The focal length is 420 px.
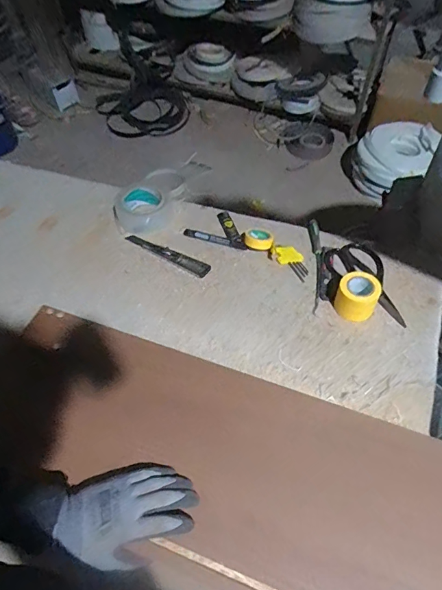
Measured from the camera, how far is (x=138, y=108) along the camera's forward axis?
2.716 metres

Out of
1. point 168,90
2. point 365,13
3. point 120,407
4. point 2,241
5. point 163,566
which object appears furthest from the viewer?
point 168,90

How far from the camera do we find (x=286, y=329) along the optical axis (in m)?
0.711

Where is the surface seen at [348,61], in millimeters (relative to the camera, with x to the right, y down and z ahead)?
(676, -1224, 2399)

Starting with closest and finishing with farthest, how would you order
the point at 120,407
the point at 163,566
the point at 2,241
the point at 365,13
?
1. the point at 120,407
2. the point at 2,241
3. the point at 163,566
4. the point at 365,13

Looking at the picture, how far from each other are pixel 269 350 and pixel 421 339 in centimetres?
24.8

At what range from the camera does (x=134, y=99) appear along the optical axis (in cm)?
268.3

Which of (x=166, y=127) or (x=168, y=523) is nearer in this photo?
(x=168, y=523)

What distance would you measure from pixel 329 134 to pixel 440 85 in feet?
7.217

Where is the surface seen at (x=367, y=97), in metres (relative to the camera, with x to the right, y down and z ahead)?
(0.792, -1.054, 2.421)

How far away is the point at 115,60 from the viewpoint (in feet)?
8.449

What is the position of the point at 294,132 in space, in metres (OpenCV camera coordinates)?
(0.426, -0.930, 2.580)

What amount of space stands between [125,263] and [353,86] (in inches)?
83.87

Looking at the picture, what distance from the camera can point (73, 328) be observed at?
70.1 cm

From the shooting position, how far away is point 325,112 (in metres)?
2.531

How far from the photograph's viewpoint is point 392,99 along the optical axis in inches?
90.27

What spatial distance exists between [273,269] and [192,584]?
102.9cm

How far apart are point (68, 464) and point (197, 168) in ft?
7.310

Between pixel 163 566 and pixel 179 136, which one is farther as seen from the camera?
pixel 179 136

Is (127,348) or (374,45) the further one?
(374,45)

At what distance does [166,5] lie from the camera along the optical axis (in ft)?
7.251

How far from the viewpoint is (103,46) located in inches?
100.91

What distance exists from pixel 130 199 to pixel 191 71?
204.2 centimetres
